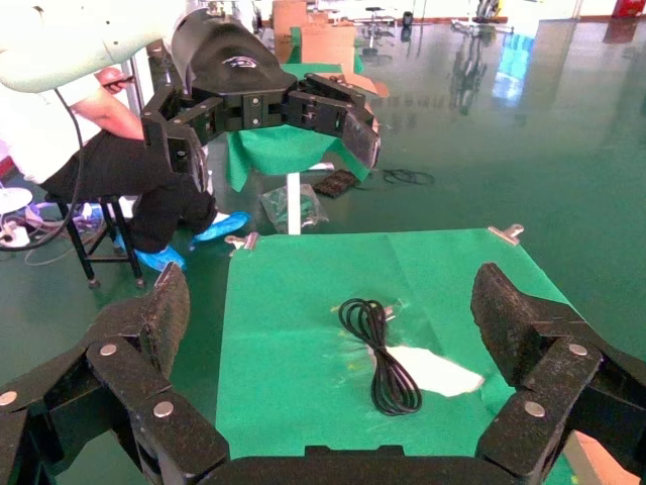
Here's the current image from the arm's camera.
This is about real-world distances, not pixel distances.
How far is the spot at pixel (587,274) located from the spot at pixel (578,157)?
around 640 millimeters

The spot at pixel (536,101) is how far from the camera?
around 1835 millimeters

how far is it the spot at pixel (211,224) to the spot at pixel (2,326)
around 423 millimeters

What is the distance between the camera and the spot at pixel (211,224)?
around 947 millimeters

